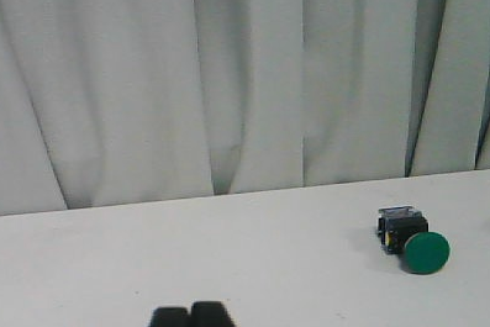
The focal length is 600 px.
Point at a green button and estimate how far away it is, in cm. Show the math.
Location: (414, 241)
Edges: (404, 253), (449, 253)
Size in pixels = 449 - 404 = 45 px
Physical size ≈ 3.6 cm
Depth = focal length × physical size / size in pixels = 600 × 3.6 / 45 = 48.0 cm
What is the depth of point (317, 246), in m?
0.597
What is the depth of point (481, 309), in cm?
49.5
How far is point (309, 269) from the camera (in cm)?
56.2
